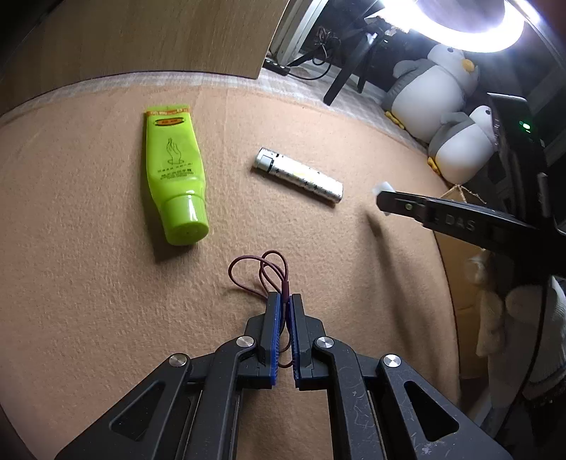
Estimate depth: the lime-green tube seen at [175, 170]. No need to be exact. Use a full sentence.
Looking through the camera, the lime-green tube seen at [175, 170] is about 130 millimetres away.
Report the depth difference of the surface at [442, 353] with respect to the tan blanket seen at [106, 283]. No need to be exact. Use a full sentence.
With the tan blanket seen at [106, 283] set to zero depth, the surface at [442, 353] sits at 77 millimetres.
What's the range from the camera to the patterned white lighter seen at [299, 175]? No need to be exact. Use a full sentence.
The patterned white lighter seen at [299, 175] is at a depth of 177 millimetres.
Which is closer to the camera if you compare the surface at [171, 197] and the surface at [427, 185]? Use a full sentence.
The nearer to the camera, of the surface at [171, 197] and the surface at [427, 185], is the surface at [171, 197].
